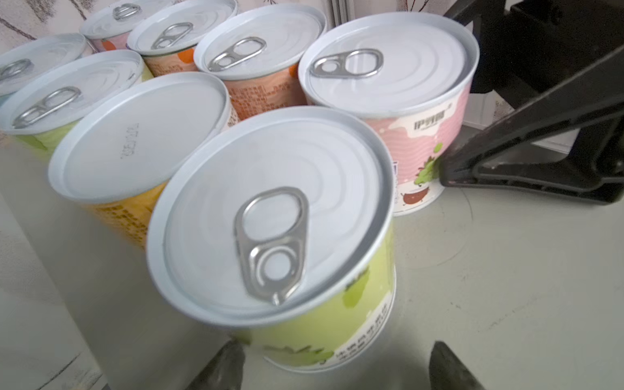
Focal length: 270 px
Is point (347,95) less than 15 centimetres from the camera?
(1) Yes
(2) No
1
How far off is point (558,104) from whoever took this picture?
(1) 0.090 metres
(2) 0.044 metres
1
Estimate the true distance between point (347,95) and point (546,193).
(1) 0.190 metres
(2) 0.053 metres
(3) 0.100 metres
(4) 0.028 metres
3
